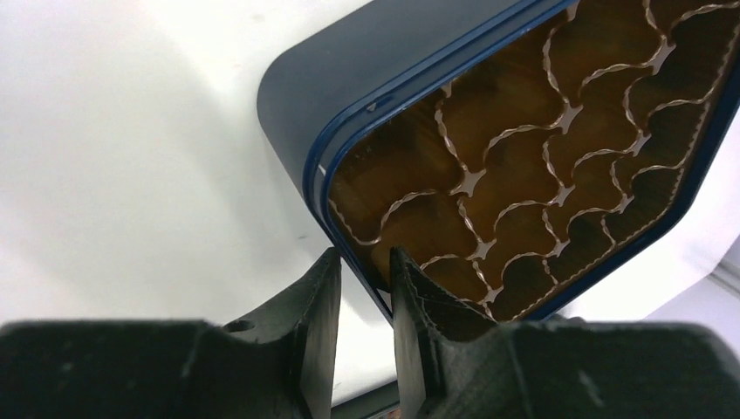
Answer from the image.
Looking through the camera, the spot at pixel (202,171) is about 13.8 centimetres away.
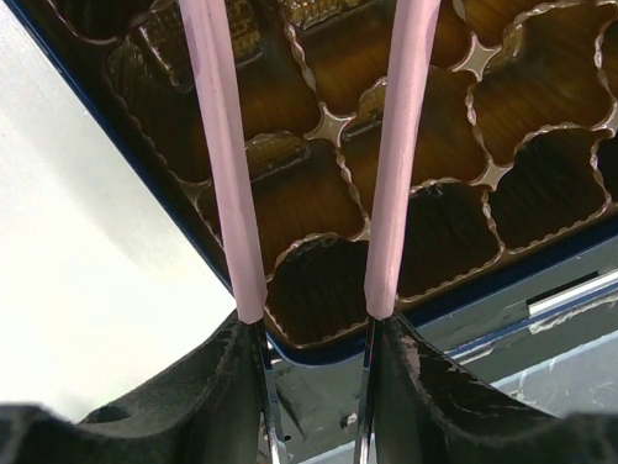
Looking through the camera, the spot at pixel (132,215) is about 20.5 centimetres away.
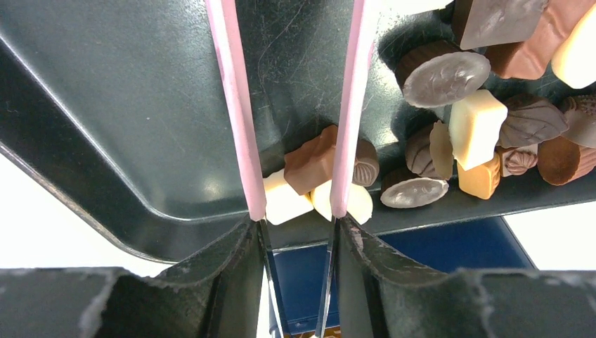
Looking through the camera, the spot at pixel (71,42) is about 11.4 centimetres away.
